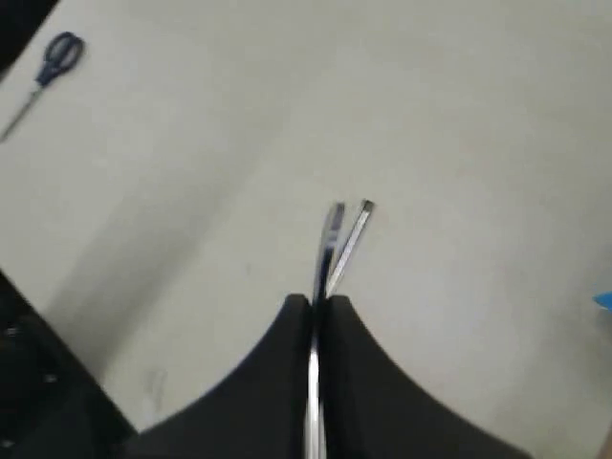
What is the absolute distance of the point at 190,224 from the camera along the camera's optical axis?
461 mm

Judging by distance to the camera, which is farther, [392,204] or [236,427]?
[392,204]

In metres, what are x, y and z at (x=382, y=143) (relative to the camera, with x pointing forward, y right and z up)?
(0.414, 0.068, 0.058)

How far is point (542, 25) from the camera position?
1.296 ft

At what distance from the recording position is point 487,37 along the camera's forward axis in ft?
1.343

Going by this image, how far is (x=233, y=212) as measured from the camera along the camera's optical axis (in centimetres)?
44.7

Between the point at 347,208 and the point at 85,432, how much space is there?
1.017 feet

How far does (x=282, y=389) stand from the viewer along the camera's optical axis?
7.3 cm

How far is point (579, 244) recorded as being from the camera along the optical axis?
1.102 ft

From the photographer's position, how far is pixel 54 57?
60.4 cm

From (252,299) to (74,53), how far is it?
41.4cm

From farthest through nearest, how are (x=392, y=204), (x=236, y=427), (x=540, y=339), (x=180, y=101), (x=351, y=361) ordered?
1. (x=180, y=101)
2. (x=392, y=204)
3. (x=540, y=339)
4. (x=351, y=361)
5. (x=236, y=427)

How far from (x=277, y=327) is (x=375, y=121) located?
35.0 cm

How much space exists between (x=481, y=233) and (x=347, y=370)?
0.309 m

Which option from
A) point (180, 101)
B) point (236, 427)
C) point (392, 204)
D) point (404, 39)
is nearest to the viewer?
point (236, 427)

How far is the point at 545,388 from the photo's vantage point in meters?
0.317

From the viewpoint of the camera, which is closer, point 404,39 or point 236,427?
point 236,427

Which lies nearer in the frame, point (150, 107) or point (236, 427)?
point (236, 427)

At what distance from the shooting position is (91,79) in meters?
0.577

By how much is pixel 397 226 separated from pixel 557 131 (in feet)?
0.461

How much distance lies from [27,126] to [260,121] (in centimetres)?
32.9

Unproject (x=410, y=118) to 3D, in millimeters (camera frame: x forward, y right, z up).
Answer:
(412, 92, 80)

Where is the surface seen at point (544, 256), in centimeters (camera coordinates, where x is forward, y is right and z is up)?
(34.1, 17.2, -3.4)
